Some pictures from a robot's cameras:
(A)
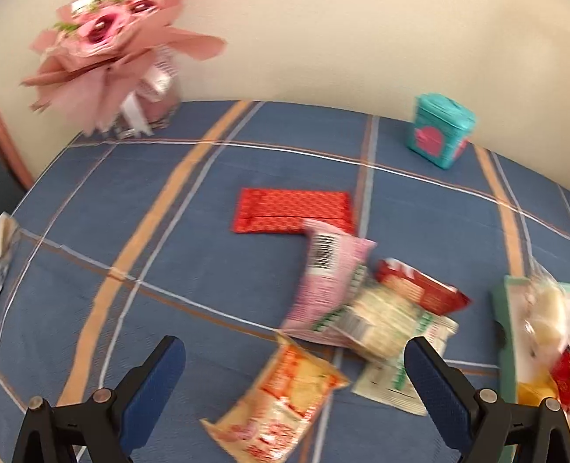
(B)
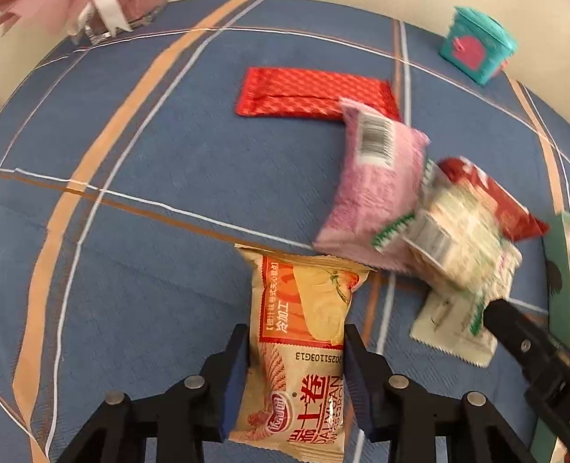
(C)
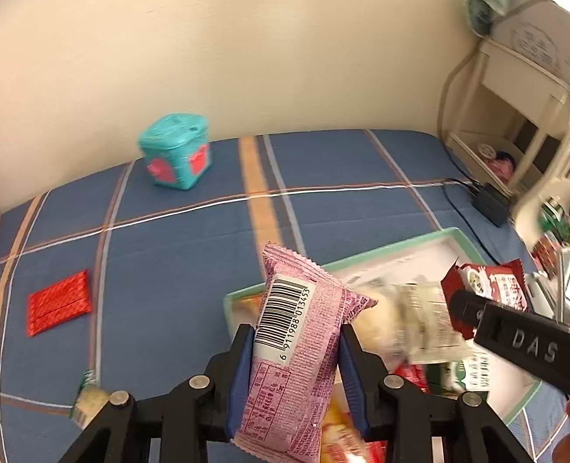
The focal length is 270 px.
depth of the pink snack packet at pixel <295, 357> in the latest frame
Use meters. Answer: 0.101 metres
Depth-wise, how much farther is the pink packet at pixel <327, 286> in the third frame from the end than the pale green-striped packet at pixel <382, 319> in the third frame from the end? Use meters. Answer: 0.028 metres
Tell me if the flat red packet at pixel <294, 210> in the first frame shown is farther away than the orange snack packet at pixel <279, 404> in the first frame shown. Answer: Yes
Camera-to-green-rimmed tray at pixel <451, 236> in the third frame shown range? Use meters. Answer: 0.299 metres
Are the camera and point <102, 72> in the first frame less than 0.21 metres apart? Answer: No
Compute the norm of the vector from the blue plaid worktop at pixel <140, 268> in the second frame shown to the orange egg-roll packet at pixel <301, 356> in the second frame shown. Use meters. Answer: 0.106 metres
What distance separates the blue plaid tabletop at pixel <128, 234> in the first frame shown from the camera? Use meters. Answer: 0.276 metres
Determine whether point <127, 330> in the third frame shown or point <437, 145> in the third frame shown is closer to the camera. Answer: Point <127, 330> in the third frame shown
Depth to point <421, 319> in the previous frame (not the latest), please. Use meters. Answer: 0.134 metres
